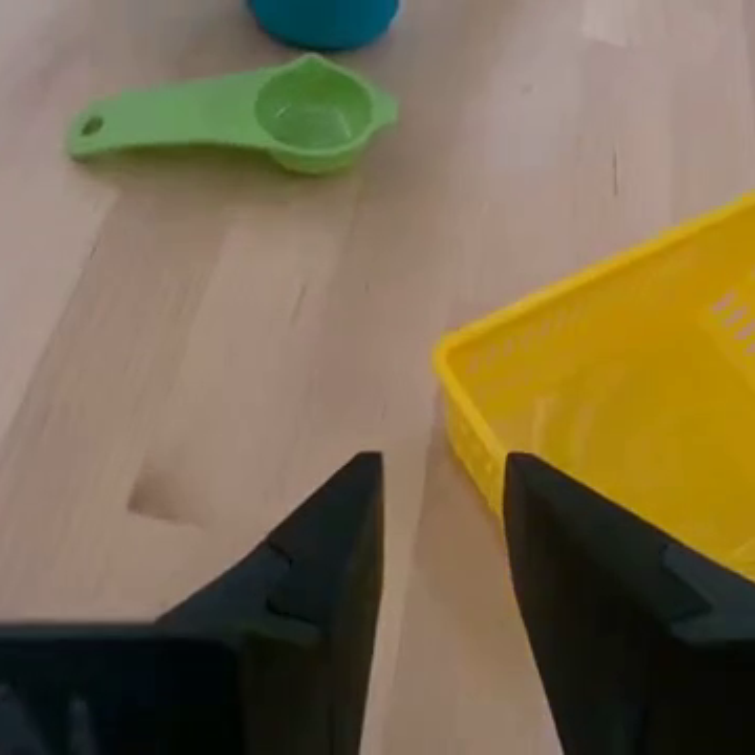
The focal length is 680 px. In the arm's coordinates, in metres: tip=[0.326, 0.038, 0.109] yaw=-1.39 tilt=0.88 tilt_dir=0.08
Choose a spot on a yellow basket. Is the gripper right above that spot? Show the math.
Yellow basket: at (726, 389)
Where the gripper would land: (380, 617)
Error right in the image ≈ 0.134 m
Error up in the image ≈ 0.087 m
Image right, in the arm's axes = (cos(yaw), sin(yaw)) = (cos(-1.39), sin(-1.39)) = (0.180, -0.984)
Image up, in the arm's axes = (-sin(yaw), cos(yaw)) = (0.984, 0.180)
Move = error right * image right + error up * image up = 0.134 * (0.180, -0.984) + 0.087 * (0.984, 0.180) = (0.110, -0.116) m
Goal = tip + move = (0.326, 0.038) + (0.110, -0.116) = (0.436, -0.078) m
Distance to move = sqrt(0.110^2 + (-0.116)^2) = 0.160 m
Lined up (within 0.02 m)? 0.160 >= 0.02, so no
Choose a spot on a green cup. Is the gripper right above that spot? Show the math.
Green cup: at (252, 116)
Where the gripper would land: (380, 617)
Error right in the image ≈ -0.054 m
Error up in the image ≈ 0.187 m
Image right, in the arm's axes = (cos(yaw), sin(yaw)) = (cos(-1.39), sin(-1.39)) = (0.180, -0.984)
Image up, in the arm's axes = (-sin(yaw), cos(yaw)) = (0.984, 0.180)
Move = error right * image right + error up * image up = -0.054 * (0.180, -0.984) + 0.187 * (0.984, 0.180) = (0.174, 0.087) m
Goal = tip + move = (0.326, 0.038) + (0.174, 0.087) = (0.500, 0.125) m
Distance to move = sqrt(0.174^2 + 0.087^2) = 0.195 m
Lined up (within 0.02 m)? 0.195 >= 0.02, so no
